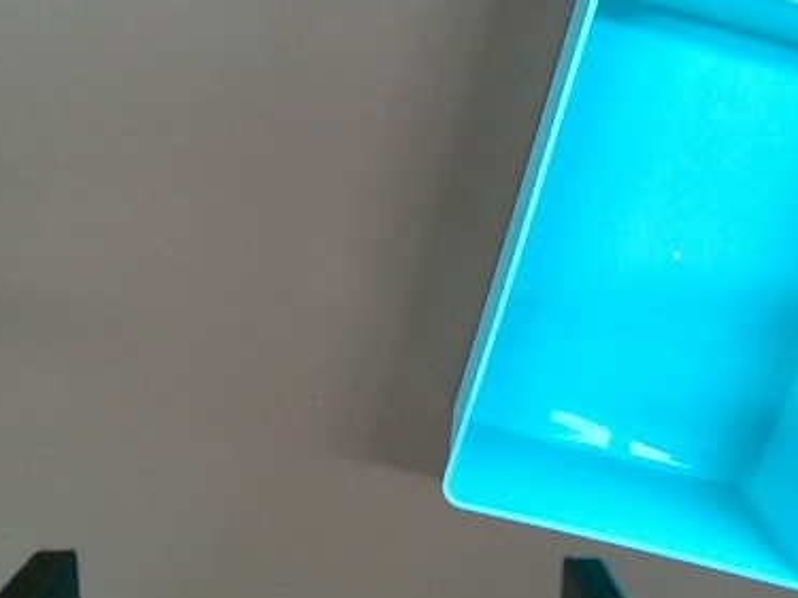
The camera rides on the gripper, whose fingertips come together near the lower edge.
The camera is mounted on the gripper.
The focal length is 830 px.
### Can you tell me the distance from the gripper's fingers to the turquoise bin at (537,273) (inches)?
15.9 inches

